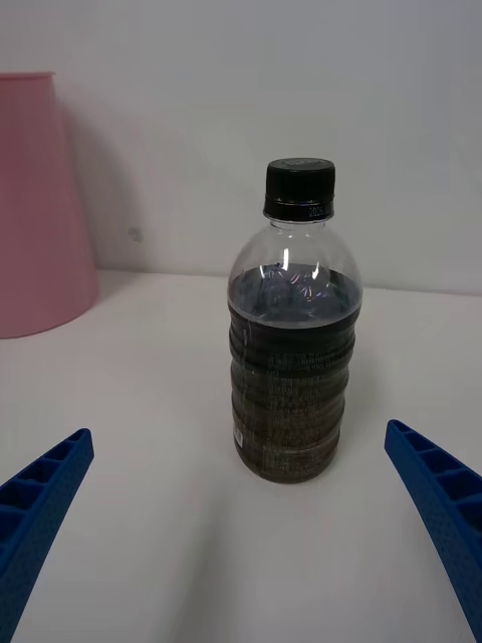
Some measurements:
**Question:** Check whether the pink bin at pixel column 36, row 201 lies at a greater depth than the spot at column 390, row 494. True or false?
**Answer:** True

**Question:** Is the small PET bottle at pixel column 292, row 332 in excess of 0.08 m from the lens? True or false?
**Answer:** True

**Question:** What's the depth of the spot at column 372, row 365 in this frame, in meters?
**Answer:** Around 0.341 m.

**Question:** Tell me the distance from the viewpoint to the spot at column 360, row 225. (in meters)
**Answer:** Around 0.429 m.

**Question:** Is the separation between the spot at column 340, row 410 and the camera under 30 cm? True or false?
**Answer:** True

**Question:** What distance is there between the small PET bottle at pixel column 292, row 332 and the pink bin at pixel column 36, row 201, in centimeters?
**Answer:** Best guess: 29.0 cm.

